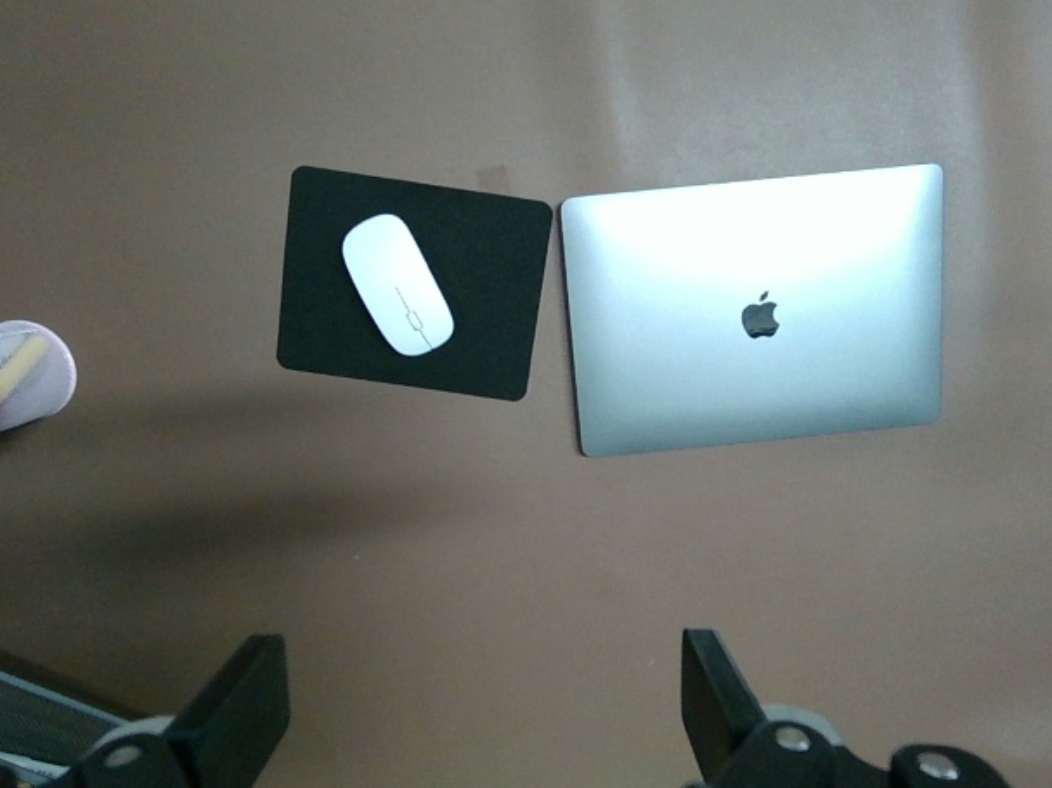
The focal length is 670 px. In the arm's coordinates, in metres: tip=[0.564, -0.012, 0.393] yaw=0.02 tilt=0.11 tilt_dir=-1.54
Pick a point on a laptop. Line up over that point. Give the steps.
Laptop: at (765, 309)
Where the gripper would land: (517, 374)
Gap right in the image ≈ 0.200 m
Gap up in the image ≈ 0.051 m
Image right, in the arm's axes = (cos(yaw), sin(yaw)) = (cos(0.02), sin(0.02)) = (1.000, 0.020)
Image up, in the arm's axes = (-sin(yaw), cos(yaw)) = (-0.020, 1.000)
Move = gap right × image right + gap up × image up = 0.200 × (1.000, 0.020) + 0.051 × (-0.020, 1.000) = (0.199, 0.055) m
Goal = tip + move = (0.564, -0.012) + (0.199, 0.055) = (0.763, 0.043) m
Distance to move = √(0.199² + 0.055²) = 0.206 m
Lined up to begin with (within 0.02 m)? 0.206 ≥ 0.02, so no
